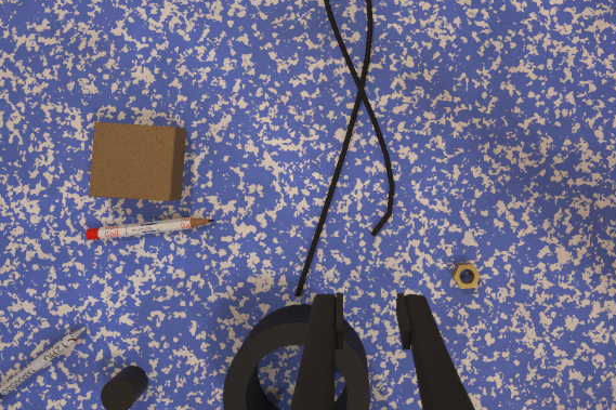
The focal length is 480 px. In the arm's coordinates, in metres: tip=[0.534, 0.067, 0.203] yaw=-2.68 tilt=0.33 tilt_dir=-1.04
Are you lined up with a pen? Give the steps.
Pen: at (40, 361)
Where the gripper would land: (356, 215)
Error right in the picture ≈ -0.260 m
Error up in the picture ≈ -0.124 m
Picture right, in the arm's axes = (cos(yaw), sin(yaw)) = (cos(-2.68), sin(-2.68)) = (-0.895, -0.445)
Picture up, in the arm's axes = (-sin(yaw), cos(yaw)) = (0.445, -0.895)
Move = error right × picture right + error up × picture up = -0.260 × (-0.895, -0.445) + (-0.124) × (0.445, -0.895) = (0.178, 0.227) m
New position = tip + move = (0.534, 0.067) + (0.178, 0.227) = (0.712, 0.294) m
Distance to move = √(0.178² + 0.227²) = 0.288 m
Lined up (within 0.02 m)? 0.288 ≥ 0.02, so no
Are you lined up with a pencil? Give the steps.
Pencil: at (144, 227)
Where the gripper would land: (356, 215)
Error right in the picture ≈ -0.178 m
Error up in the picture ≈ -0.012 m
Picture right, in the arm's axes = (cos(yaw), sin(yaw)) = (cos(-2.68), sin(-2.68)) = (-0.895, -0.445)
Picture up, in the arm's axes = (-sin(yaw), cos(yaw)) = (0.445, -0.895)
Move = error right × picture right + error up × picture up = -0.178 × (-0.895, -0.445) + (-0.012) × (0.445, -0.895) = (0.154, 0.090) m
New position = tip + move = (0.534, 0.067) + (0.154, 0.090) = (0.688, 0.157) m
Distance to move = √(0.154² + 0.090²) = 0.178 m
Lined up (within 0.02 m)? 0.178 ≥ 0.02, so no
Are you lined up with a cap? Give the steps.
Cap: at (125, 388)
Where the gripper would land: (356, 215)
Error right in the picture ≈ -0.182 m
Error up in the picture ≈ -0.137 m
Picture right, in the arm's axes = (cos(yaw), sin(yaw)) = (cos(-2.68), sin(-2.68)) = (-0.895, -0.445)
Picture up, in the arm's axes = (-sin(yaw), cos(yaw)) = (0.445, -0.895)
Move = error right × picture right + error up × picture up = -0.182 × (-0.895, -0.445) + (-0.137) × (0.445, -0.895) = (0.102, 0.204) m
New position = tip + move = (0.534, 0.067) + (0.102, 0.204) = (0.636, 0.271) m
Distance to move = √(0.102² + 0.204²) = 0.228 m
Lined up (within 0.02 m)? 0.228 ≥ 0.02, so no
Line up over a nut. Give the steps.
Nut: at (471, 280)
Where the gripper would land: (356, 215)
Error right in the picture ≈ 0.096 m
Error up in the picture ≈ -0.052 m
Picture right, in the arm's axes = (cos(yaw), sin(yaw)) = (cos(-2.68), sin(-2.68)) = (-0.895, -0.445)
Picture up, in the arm's axes = (-sin(yaw), cos(yaw)) = (0.445, -0.895)
Move = error right × picture right + error up × picture up = 0.096 × (-0.895, -0.445) + (-0.052) × (0.445, -0.895) = (-0.109, 0.004) m
New position = tip + move = (0.534, 0.067) + (-0.109, 0.004) = (0.425, 0.071) m
Distance to move = √((-0.109)² + 0.004²) = 0.109 m
Lined up before moving (within 0.02 m)? 0.109 ≥ 0.02, so no
